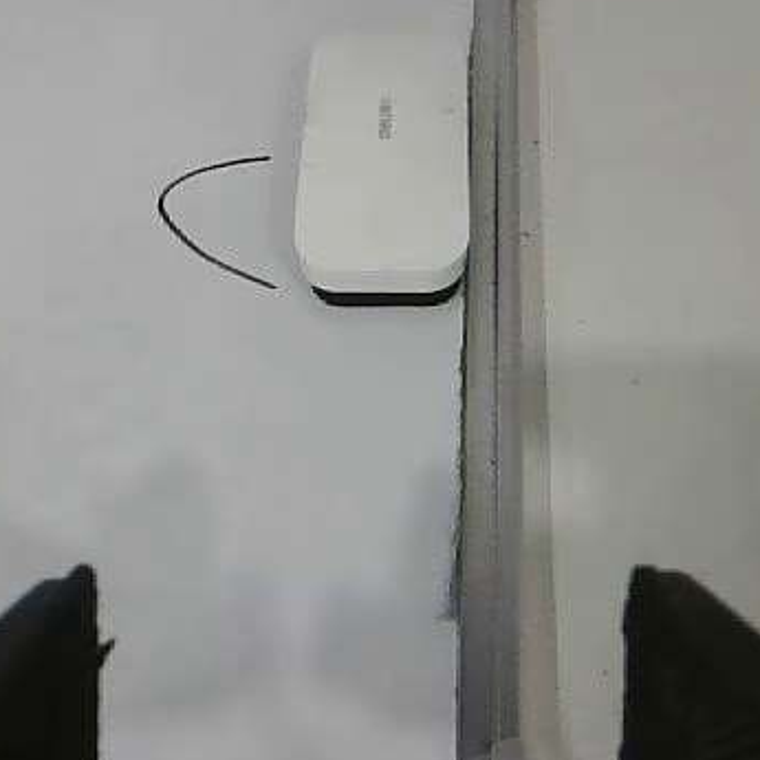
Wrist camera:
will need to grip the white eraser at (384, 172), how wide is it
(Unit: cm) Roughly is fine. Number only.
6
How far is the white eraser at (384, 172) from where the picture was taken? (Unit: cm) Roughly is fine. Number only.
39
